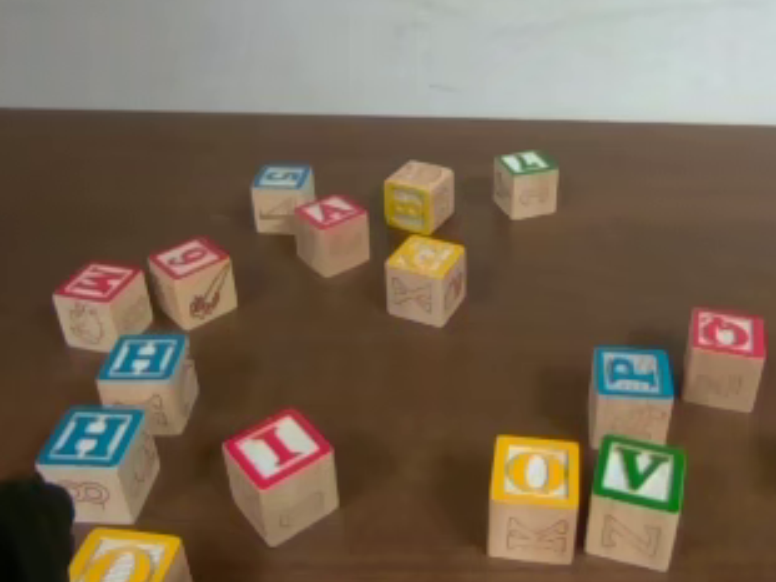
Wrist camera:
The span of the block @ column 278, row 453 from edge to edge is 0.037 m.
